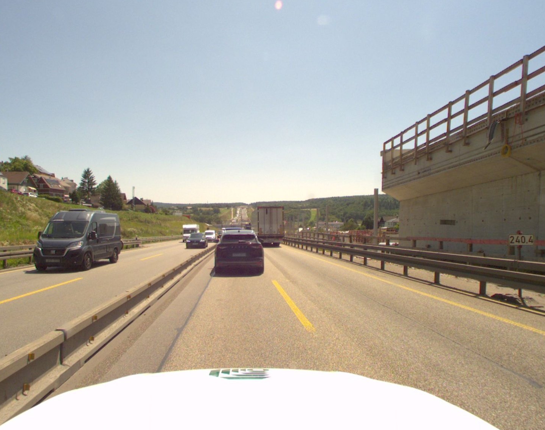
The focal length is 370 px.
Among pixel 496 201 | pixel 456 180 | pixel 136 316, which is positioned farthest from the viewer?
pixel 456 180

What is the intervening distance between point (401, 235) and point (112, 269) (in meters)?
16.4

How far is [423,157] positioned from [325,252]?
394 inches

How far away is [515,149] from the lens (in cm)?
1224

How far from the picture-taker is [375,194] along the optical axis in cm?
2789

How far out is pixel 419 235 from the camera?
20.5m

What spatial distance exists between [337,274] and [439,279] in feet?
10.4

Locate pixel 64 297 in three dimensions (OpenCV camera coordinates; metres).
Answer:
(-5.00, 1.95, 8.19)

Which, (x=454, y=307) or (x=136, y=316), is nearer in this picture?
(x=136, y=316)

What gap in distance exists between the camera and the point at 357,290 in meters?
9.64

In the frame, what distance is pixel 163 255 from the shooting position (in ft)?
75.3

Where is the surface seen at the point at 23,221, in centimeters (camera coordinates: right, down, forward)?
(-3163, 91, 4323)

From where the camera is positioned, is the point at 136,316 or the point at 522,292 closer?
the point at 136,316

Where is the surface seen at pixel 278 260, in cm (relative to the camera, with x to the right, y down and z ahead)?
(19, 236, 1889)

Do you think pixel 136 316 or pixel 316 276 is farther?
pixel 316 276

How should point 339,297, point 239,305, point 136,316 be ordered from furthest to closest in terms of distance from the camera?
1. point 339,297
2. point 239,305
3. point 136,316

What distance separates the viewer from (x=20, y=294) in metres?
8.48

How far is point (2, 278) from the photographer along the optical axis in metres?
11.5

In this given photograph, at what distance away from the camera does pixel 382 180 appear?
894 inches

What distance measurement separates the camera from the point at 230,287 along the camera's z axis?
983 centimetres

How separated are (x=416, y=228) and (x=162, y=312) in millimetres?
17242

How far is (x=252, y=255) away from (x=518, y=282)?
7345mm

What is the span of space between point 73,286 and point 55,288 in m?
0.47
